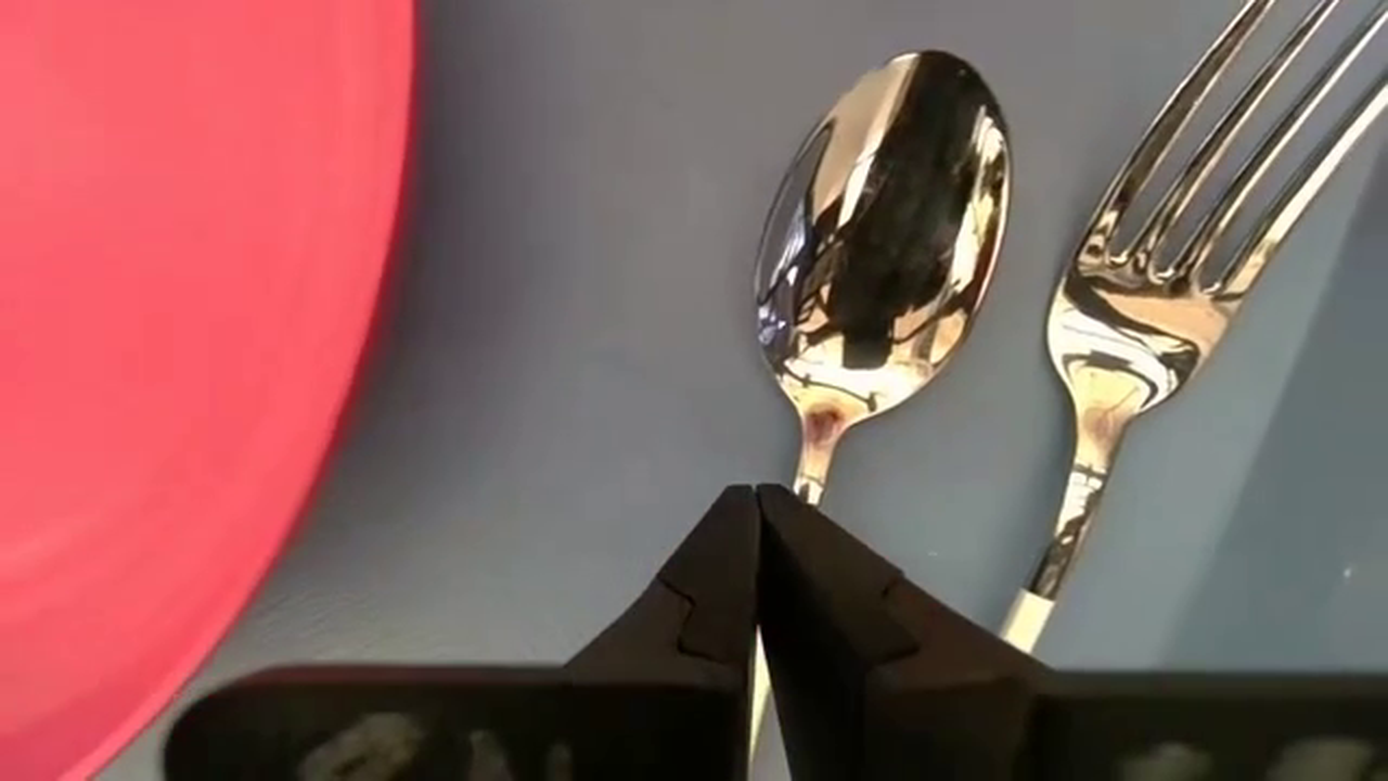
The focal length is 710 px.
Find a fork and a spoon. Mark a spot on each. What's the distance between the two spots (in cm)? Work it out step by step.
Fork: at (1144, 311), depth ≈ 10.8 cm
Spoon: at (890, 209), depth ≈ 10.2 cm
Gap across the image ≈ 4.4 cm
Depth gap = 10.8 - 10.2 = 0.6 cm
Straight-line distance = sqrt(gap across the image^2 + depth gap^2) = sqrt(4.4^2 + 0.6^2) = 4.4 cm
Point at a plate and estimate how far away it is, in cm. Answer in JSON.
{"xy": [204, 129], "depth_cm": 11.5}
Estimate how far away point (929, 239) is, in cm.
10.3
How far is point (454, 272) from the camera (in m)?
0.122
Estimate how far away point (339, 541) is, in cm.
12.7
